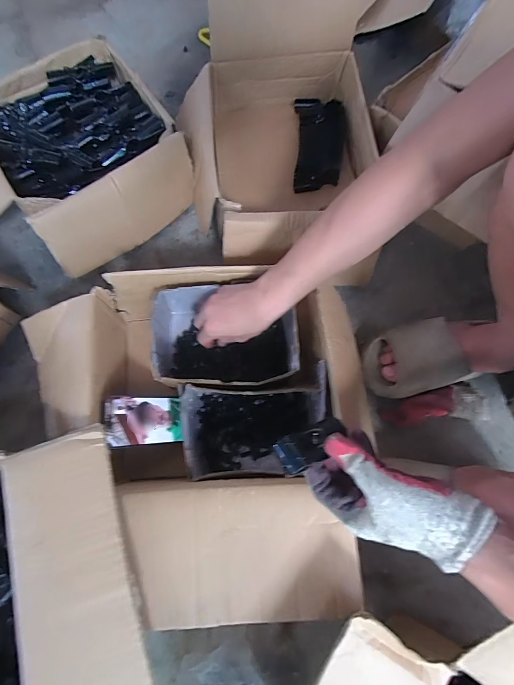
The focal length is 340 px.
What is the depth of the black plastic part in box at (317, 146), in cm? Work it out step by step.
Opposite edges: (314, 99), (314, 192)
True size ≈ 17.9 cm
Apparent size = 192 - 99 = 93 px
Depth = focal length · true size / apparent size = 340 · 17.9 / 93 = 65.4 cm
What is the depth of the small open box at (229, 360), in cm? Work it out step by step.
Opposite edges: (152, 335), (299, 335)
True size ≈ 23.1 cm
Apparent size = 299 - 152 = 147 px
Depth = focal length · true size / apparent size = 340 · 23.1 / 147 = 53.4 cm
